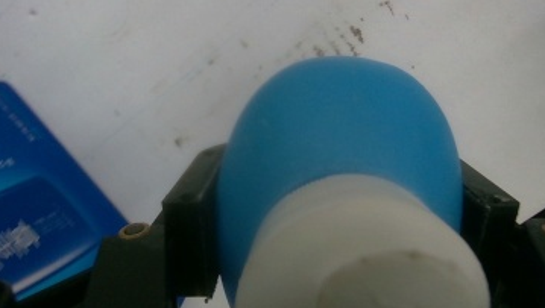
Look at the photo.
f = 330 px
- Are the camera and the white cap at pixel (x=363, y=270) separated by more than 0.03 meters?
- Yes.
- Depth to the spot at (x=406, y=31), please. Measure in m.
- 0.271 meters from the camera.
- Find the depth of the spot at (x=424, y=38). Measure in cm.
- Estimated at 27.2 centimeters.
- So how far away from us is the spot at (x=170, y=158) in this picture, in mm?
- I'd estimate 299 millimeters.
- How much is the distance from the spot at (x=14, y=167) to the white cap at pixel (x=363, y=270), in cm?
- About 27.3 centimeters, straight-line.
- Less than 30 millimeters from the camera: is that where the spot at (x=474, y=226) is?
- No.
